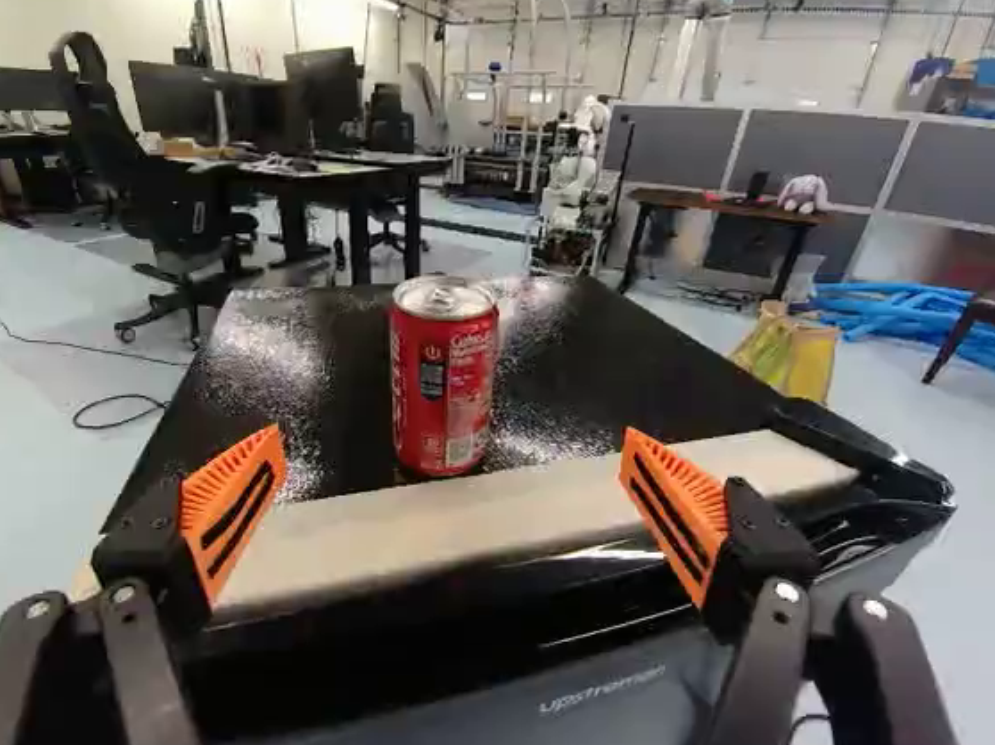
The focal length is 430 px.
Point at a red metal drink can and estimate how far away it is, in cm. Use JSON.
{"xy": [446, 378], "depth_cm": 22.4}
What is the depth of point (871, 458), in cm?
26.3
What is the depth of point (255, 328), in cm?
41.4
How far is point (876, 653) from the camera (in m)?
0.089
